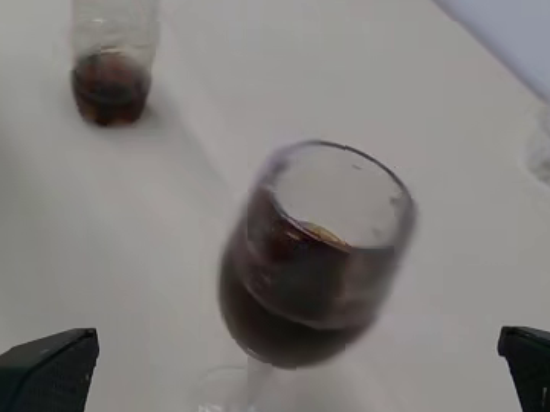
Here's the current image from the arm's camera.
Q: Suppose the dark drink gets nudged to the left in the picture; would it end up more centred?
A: no
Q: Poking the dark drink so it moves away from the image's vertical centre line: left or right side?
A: right
